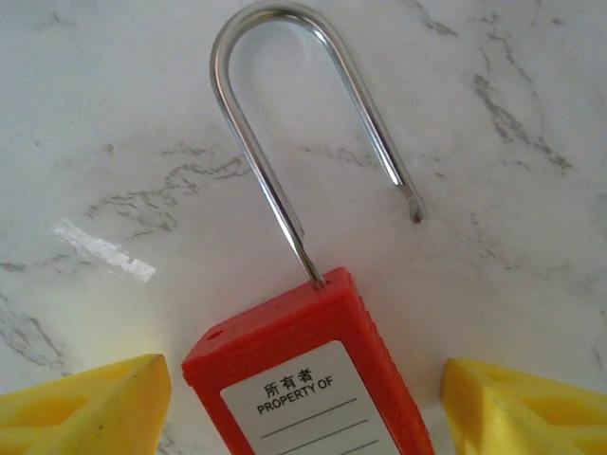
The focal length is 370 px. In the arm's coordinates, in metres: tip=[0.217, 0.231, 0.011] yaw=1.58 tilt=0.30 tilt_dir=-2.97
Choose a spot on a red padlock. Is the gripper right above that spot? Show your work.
Red padlock: pixel (285, 351)
Where the gripper would land: (305, 374)
Offset right in the image ≈ -0.003 m
Offset up in the image ≈ 0.014 m
Image right, in the arm's axes = (cos(yaw), sin(yaw)) = (cos(1.58), sin(1.58)) = (-0.009, 1.000)
Image up, in the arm's axes = (-sin(yaw), cos(yaw)) = (-1.000, -0.009)
Move = offset right * image right + offset up * image up = -0.003 * (-0.009, 1.000) + 0.014 * (-1.000, -0.009) = (-0.014, -0.003) m
Target = tip + move = (0.217, 0.231) + (-0.014, -0.003) = (0.203, 0.228) m
Length of the move = sqrt((-0.014)^2 + (-0.003)^2) = 0.014 m
Lined up (within 0.02 m)? 0.014 < 0.02, so yes
